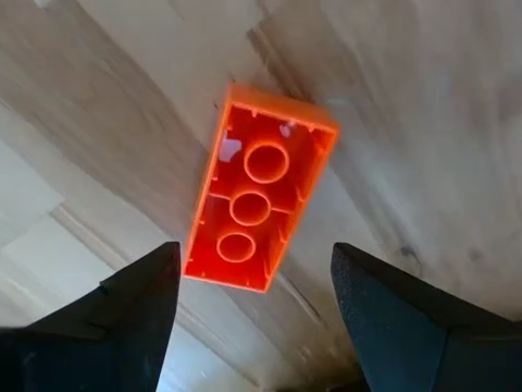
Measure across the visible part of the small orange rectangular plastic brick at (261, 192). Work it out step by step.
Actual span ≈ 3.3 cm
Edges: (203, 177), (305, 204)
Apparent span = sqrt((305 - 203)^2 + (204 - 177)^2) = 106 px
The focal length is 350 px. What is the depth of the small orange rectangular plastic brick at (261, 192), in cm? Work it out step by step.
Depth = focal length * actual span / apparent span = 350 * 3.3 / 106 = 10.9 cm
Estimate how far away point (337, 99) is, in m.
0.116
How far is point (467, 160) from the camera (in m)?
0.128
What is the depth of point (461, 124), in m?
0.120
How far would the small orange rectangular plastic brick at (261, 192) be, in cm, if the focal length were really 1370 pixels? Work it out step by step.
Depth = focal length * actual span / apparent span = 1370 * 3.3 / 106 = 42.7 cm
